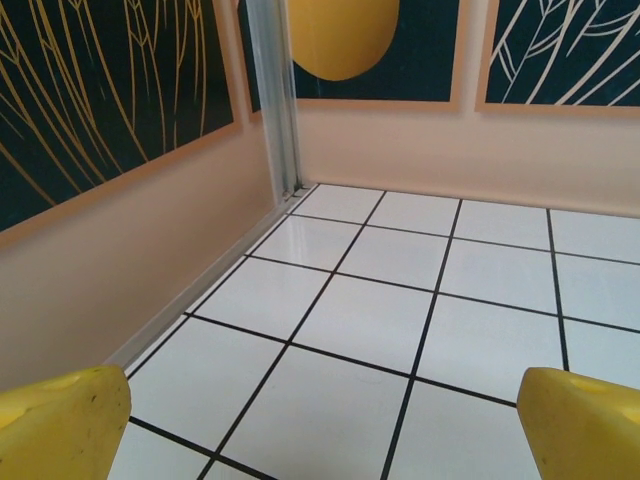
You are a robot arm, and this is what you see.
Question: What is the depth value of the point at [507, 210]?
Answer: Around 0.476 m.

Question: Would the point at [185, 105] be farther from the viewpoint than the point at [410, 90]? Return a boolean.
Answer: False

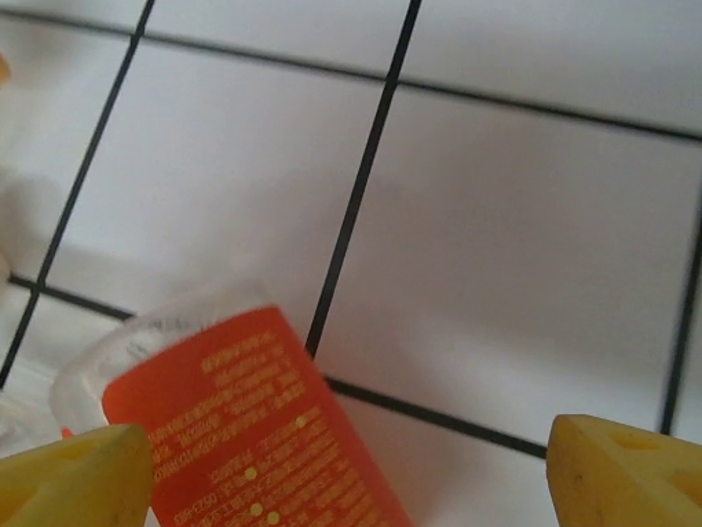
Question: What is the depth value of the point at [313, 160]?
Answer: Around 0.179 m.

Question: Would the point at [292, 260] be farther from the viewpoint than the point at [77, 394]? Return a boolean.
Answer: True

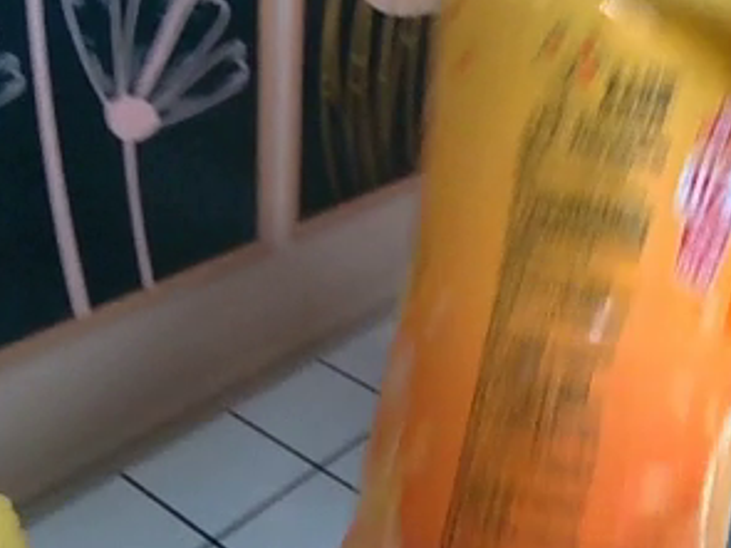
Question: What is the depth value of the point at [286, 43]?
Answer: Around 0.766 m.

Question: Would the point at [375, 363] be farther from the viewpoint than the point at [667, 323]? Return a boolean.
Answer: True

